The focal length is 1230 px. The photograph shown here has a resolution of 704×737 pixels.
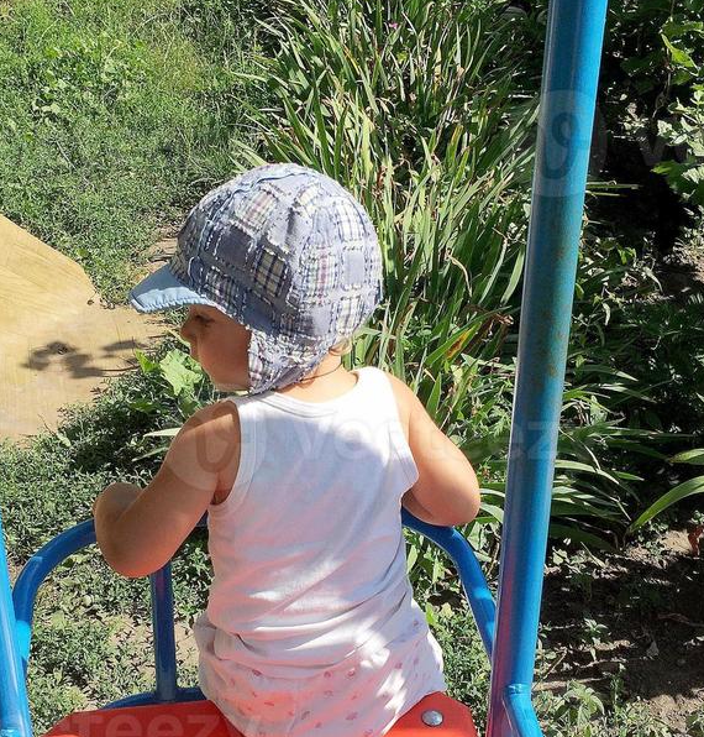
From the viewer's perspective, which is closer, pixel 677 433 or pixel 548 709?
pixel 548 709

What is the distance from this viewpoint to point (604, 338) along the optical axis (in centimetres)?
347

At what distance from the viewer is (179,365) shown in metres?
3.22

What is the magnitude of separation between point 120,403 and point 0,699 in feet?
7.24

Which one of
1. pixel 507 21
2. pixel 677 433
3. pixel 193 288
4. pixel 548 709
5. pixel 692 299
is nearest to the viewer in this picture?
pixel 193 288

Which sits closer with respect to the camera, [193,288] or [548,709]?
[193,288]

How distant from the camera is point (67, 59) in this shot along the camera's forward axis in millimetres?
5313

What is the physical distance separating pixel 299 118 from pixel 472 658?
6.45 feet

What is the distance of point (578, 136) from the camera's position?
995 millimetres

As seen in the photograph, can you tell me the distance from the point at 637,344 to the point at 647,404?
0.83 ft

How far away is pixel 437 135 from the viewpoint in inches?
151

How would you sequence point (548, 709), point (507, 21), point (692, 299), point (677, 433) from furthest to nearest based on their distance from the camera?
point (507, 21), point (692, 299), point (677, 433), point (548, 709)

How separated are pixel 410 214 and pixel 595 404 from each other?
740 mm

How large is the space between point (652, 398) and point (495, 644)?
209 centimetres

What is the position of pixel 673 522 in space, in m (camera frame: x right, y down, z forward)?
(0.79, 0.38, 3.06)

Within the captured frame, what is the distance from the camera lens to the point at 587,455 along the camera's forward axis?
9.97 feet

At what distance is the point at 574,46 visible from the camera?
3.18ft

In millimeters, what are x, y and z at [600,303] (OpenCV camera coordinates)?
(697, -179, 3518)

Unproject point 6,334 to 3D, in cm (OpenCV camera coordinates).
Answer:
(-108, -11, 381)

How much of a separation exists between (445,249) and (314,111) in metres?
0.80

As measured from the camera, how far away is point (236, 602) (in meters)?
1.51

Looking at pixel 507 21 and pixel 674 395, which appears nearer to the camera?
pixel 674 395

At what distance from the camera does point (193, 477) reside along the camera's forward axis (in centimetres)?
140
